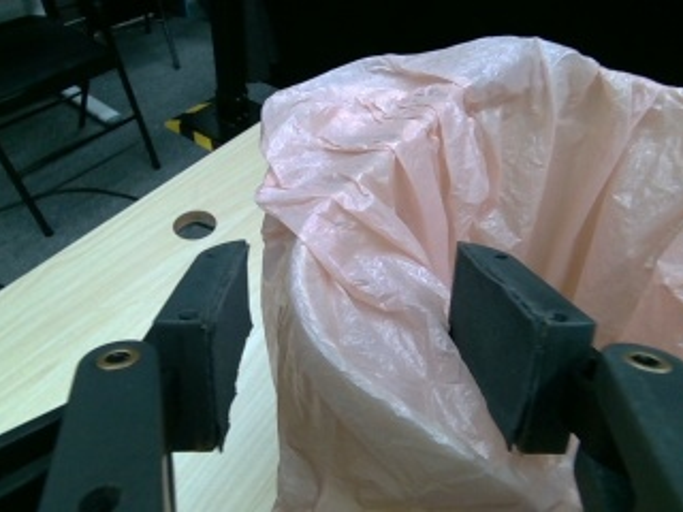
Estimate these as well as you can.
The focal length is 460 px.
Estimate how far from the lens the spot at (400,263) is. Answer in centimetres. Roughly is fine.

~11 cm

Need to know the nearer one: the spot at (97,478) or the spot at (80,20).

the spot at (97,478)

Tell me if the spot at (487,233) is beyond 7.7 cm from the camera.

yes

